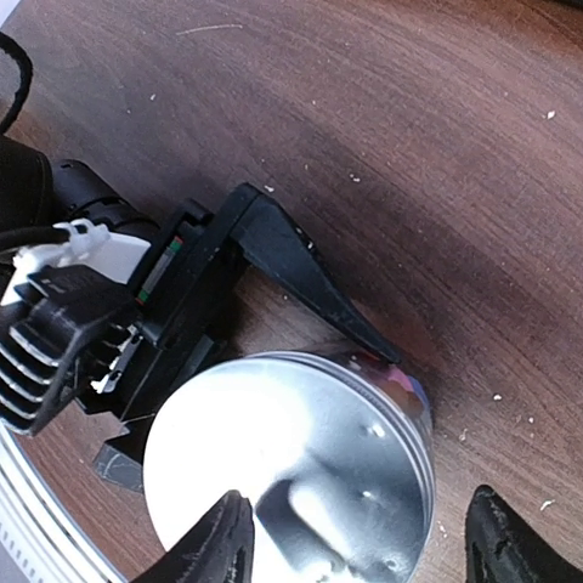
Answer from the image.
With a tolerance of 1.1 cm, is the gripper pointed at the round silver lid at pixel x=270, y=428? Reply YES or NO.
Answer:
NO.
